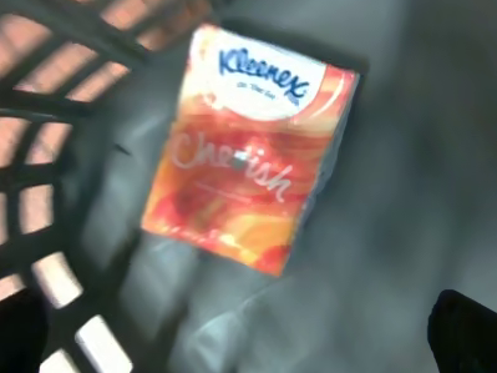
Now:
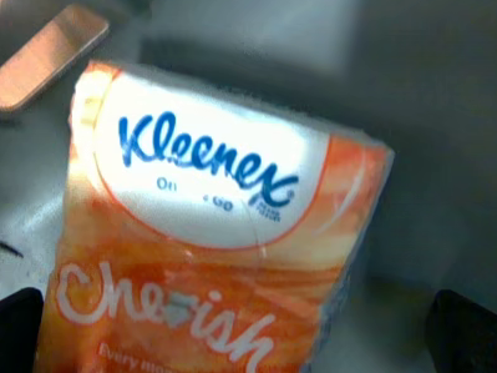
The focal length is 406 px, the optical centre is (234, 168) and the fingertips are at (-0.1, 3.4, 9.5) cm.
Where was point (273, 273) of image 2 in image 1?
[293, 139]
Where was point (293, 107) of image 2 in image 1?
[306, 54]
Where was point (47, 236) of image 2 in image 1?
[148, 143]
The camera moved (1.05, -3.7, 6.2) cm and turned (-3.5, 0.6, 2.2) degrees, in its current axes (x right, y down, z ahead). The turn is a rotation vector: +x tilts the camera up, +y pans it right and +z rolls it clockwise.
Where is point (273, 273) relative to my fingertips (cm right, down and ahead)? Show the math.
Match in image 1: (293, 139)
Lens distortion: small
Without the rotation = (293, 139) rotated by (3.5, -0.6, -2.2) degrees = (287, 112)
Parallax in y = 112 − 273 = -161 px
Pixels from centre = 112 − 168 = -56 px
Depth = (focal length × move down − pixels from centre × move ahead) ÷ parallax = (406 × (-3.7) − (-56) × 6.2) ÷ (-161) = (-1502.2 − (-347.2)) ÷ (-161) = -1155 ÷ (-161) = 7.2 cm
Right of the camera = (x − centre x) × depth ÷ focal length = (273 − 234) × 7.2 ÷ 406 = 0.7 cm
Down from the camera = (y − centre y) × depth ÷ focal length = (273 − 168) × 7.2 ÷ 406 = 1.9 cm
Offset = (right, down, depth) − fingertips = (0.7, 1.9, 7.2) − (-0.1, 3.4, 9.5) = (0.8, -1.5, -2.3) cm
Would the fingertips close on that exact spot? no
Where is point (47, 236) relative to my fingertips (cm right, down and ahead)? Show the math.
Match in image 1: (148, 143)
Lens distortion: small
Without the rotation = (148, 143) rotated by (3.5, -0.6, -2.2) degrees = (142, 121)
Parallax in y = 121 − 236 = -115 px
Pixels from centre = 121 − 168 = -47 px
Depth = (focal length × move down − pixels from centre × move ahead) ÷ parallax = (406 × (-3.7) − (-47) × 6.2) ÷ (-115) = (-1502.2 − (-291.4)) ÷ (-115) = -1210.8 ÷ (-115) = 10.5 cm
Right of the camera = (x − centre x) × depth ÷ focal length = (47 − 234) × 10.5 ÷ 406 = -4.8 cm
Down from the camera = (y − centre y) × depth ÷ focal length = (236 − 168) × 10.5 ÷ 406 = 1.8 cm
Offset = (right, down, depth) − fingertips = (-4.8, 1.8, 10.5) − (-0.1, 3.4, 9.5) = (-4.7, -1.6, 1.0) cm
Would the fingertips close on that exact spot? no
